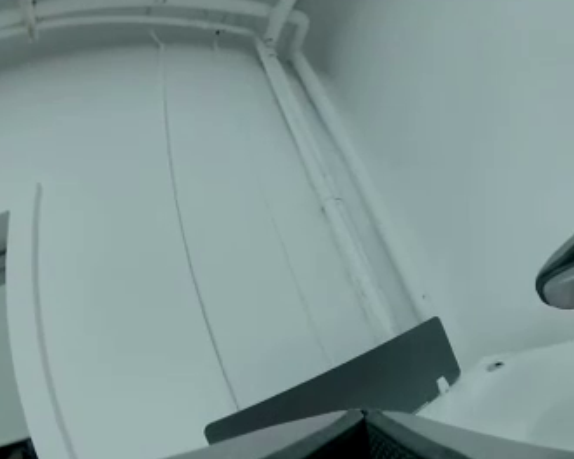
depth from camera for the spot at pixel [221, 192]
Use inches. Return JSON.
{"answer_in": 38.0}
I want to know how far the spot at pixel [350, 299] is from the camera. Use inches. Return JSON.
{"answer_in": 34.8}
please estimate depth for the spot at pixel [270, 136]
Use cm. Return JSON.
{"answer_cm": 118.4}
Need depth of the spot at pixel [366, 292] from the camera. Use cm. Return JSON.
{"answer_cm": 82.4}
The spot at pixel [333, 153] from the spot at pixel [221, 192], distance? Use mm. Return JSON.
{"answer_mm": 554}
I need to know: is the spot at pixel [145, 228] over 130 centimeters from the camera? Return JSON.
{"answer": false}
